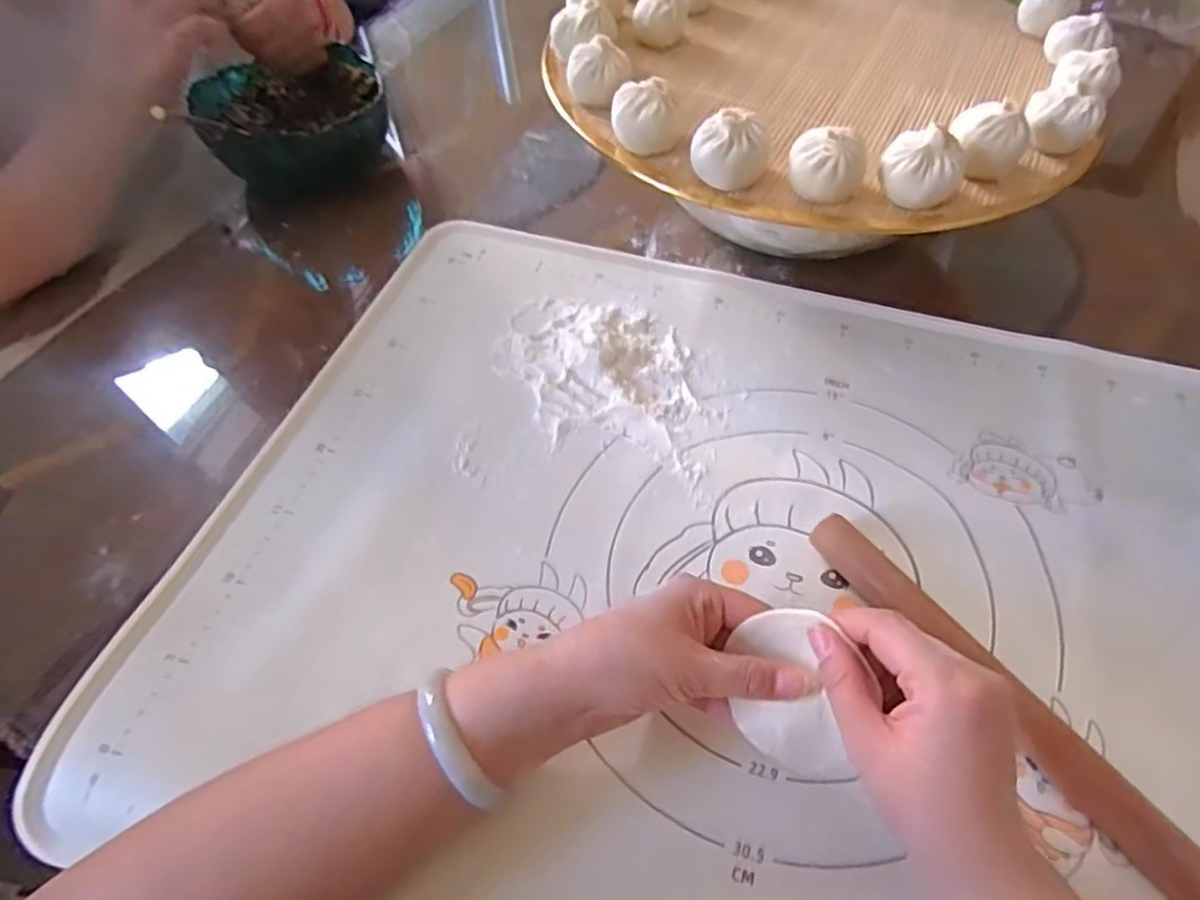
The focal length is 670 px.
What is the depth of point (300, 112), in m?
0.552
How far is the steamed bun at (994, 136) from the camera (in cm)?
41.2
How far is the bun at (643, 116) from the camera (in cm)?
41.8
